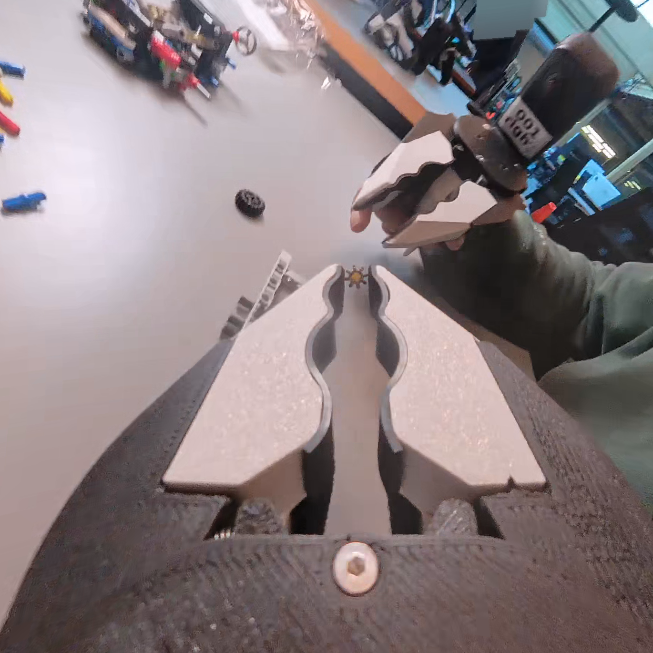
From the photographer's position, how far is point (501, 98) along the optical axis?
3213mm

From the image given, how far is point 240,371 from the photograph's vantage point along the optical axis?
8.9 centimetres

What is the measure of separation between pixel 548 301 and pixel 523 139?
0.18m

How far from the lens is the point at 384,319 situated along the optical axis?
10.3 centimetres

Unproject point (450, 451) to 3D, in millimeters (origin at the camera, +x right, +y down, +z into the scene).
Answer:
(23, 22, 69)

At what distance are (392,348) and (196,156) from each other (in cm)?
24.1

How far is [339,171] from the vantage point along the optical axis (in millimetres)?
409

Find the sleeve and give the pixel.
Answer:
[643, 318]

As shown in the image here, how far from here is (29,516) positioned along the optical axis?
0.409ft

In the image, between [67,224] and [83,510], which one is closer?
[83,510]

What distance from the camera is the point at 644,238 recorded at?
1039mm

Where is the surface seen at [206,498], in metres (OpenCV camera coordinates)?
(-0.019, 0.027, 0.066)

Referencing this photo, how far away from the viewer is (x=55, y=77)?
0.24 metres

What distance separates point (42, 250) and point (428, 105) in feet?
2.28

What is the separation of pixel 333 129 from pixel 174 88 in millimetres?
221

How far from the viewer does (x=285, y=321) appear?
10.4 centimetres
